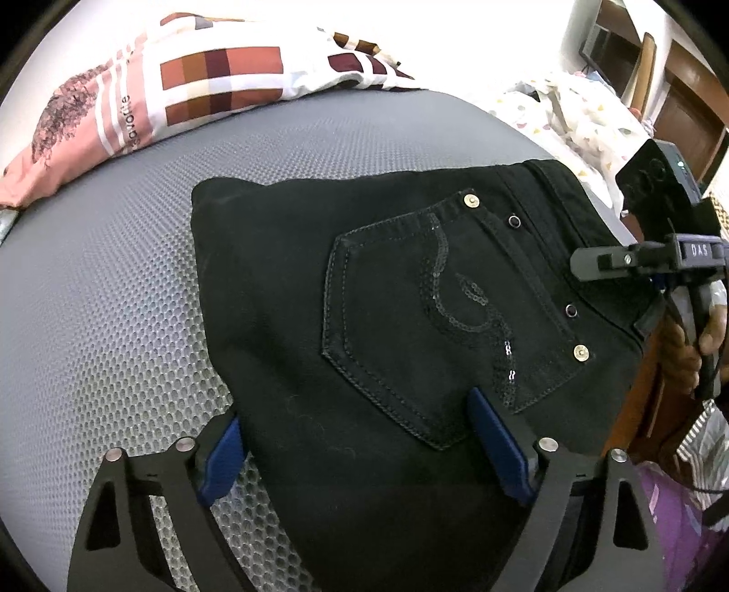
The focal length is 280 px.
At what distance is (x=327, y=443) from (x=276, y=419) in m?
0.021

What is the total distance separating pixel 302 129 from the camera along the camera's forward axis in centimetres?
26.8

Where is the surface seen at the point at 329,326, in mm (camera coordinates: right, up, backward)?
(-14, -7, -105)

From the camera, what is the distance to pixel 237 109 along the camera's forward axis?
0.276m

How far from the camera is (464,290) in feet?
0.385

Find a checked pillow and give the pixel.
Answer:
(182,91)

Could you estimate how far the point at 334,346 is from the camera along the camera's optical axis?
0.102 m

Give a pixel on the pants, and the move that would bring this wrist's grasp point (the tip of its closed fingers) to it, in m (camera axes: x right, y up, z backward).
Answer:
(410, 296), offset (0.019, 0.039, 0.016)

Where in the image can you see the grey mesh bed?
[114, 296]

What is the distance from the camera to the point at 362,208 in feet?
0.420

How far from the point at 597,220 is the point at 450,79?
70.8 centimetres

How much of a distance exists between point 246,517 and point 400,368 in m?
0.094

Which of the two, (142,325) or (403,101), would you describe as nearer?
(142,325)

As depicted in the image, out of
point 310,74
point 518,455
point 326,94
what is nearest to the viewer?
point 518,455

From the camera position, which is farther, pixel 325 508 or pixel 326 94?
pixel 326 94

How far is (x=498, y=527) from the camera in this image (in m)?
0.070

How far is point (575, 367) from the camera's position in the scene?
10.5 centimetres

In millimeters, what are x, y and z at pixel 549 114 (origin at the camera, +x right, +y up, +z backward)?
(569, 599, -571)

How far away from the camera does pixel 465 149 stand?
29.9 centimetres

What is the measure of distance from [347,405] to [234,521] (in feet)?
0.252
